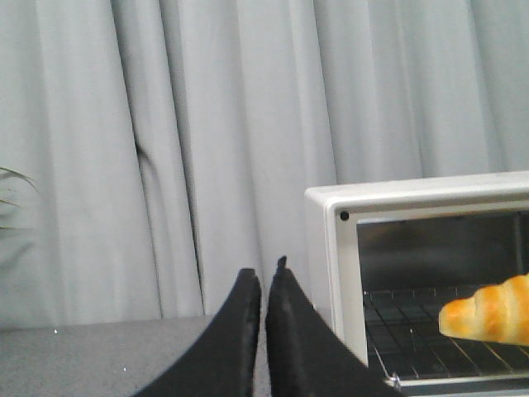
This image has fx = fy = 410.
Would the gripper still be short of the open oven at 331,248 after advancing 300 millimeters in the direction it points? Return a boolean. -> false
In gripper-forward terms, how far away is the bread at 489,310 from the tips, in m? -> 0.177 meters
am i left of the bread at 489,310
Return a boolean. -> true
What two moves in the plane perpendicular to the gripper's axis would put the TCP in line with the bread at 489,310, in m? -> right: 0.185 meters and down: 0.143 meters
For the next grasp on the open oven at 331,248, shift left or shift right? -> right
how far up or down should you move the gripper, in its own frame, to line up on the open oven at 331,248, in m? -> down: 0.099 meters
